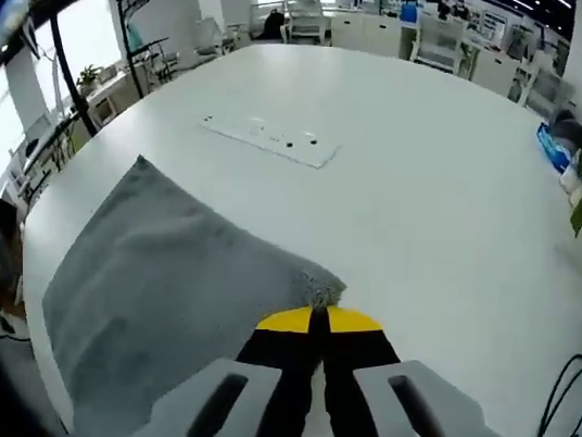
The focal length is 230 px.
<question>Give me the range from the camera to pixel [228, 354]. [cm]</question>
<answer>14.7</answer>
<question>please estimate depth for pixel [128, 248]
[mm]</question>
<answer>220</answer>
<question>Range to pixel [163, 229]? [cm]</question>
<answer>23.2</answer>
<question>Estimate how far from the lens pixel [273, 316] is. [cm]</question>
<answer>10.0</answer>
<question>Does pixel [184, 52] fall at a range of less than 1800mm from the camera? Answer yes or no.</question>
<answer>No.</answer>
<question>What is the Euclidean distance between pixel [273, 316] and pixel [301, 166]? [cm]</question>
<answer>21.0</answer>
